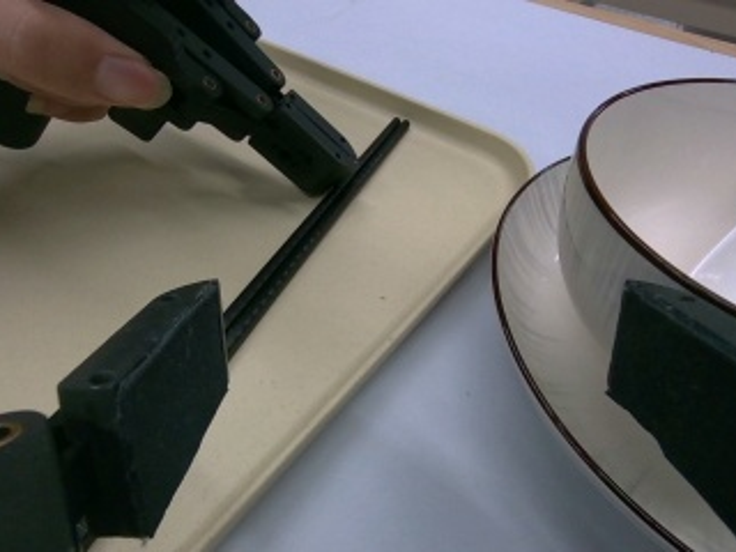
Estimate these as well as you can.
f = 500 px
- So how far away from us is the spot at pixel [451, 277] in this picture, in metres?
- 0.171 m
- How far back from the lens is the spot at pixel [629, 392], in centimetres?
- 8.8 cm
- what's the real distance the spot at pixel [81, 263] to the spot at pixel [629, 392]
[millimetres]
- 182 mm
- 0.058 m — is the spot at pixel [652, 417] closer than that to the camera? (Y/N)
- N
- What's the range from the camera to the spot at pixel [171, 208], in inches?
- 8.2 in
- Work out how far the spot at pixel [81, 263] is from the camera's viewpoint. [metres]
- 0.184 m
